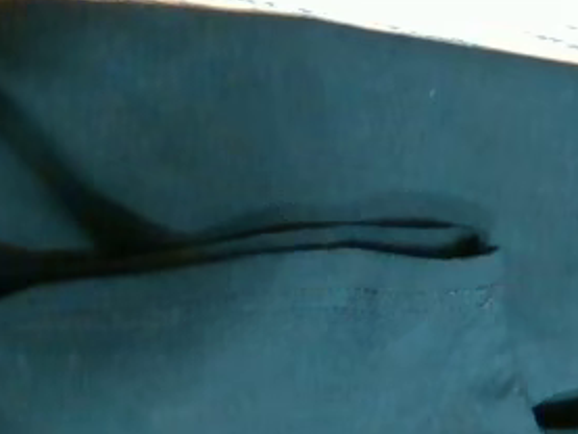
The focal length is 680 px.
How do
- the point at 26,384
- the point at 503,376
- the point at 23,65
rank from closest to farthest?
the point at 23,65 → the point at 26,384 → the point at 503,376

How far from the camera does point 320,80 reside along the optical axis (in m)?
0.20

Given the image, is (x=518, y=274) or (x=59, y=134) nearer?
(x=59, y=134)

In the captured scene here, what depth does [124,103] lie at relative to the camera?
192 millimetres

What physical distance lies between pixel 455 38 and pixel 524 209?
0.06 m

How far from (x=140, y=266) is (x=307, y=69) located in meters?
0.07

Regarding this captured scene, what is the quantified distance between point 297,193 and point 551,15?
92 mm

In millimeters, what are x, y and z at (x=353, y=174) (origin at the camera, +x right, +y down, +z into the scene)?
(20, -13, 207)

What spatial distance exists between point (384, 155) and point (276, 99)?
0.121 feet

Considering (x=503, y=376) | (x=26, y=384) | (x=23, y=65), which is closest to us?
(x=23, y=65)

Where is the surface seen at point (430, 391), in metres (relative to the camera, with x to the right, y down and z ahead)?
(0.051, 0.063, 0.237)

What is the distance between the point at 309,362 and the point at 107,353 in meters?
0.06

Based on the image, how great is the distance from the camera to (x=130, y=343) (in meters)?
0.21

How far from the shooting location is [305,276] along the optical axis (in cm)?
21.1

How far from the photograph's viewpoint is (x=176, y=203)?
0.20m

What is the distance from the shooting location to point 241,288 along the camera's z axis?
209 millimetres

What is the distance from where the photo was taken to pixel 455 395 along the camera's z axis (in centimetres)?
23.9

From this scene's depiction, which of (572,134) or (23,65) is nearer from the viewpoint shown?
(23,65)

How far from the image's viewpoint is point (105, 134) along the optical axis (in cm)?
19.4

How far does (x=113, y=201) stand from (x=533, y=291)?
0.465 feet

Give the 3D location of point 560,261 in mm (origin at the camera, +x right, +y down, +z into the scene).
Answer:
(94, 16, 227)

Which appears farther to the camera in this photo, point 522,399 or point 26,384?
point 522,399

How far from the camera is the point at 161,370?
0.21 metres
